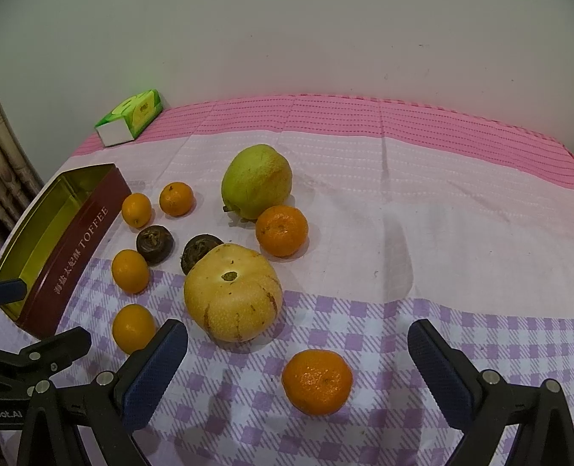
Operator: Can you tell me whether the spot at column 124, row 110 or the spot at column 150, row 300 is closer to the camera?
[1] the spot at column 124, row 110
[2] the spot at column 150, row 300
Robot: [2] the spot at column 150, row 300
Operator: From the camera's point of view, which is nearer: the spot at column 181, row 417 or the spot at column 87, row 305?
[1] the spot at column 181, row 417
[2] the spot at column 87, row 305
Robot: [1] the spot at column 181, row 417
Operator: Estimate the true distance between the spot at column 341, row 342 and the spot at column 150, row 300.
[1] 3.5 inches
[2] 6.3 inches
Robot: [2] 6.3 inches
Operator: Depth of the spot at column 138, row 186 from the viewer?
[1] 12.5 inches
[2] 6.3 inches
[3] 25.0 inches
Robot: [1] 12.5 inches
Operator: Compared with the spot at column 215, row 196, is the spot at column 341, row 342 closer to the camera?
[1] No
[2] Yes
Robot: [2] Yes
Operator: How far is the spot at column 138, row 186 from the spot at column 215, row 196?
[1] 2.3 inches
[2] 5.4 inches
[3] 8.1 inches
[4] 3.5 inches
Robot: [2] 5.4 inches
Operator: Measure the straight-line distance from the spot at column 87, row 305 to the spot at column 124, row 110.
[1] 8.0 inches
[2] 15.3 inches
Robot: [2] 15.3 inches
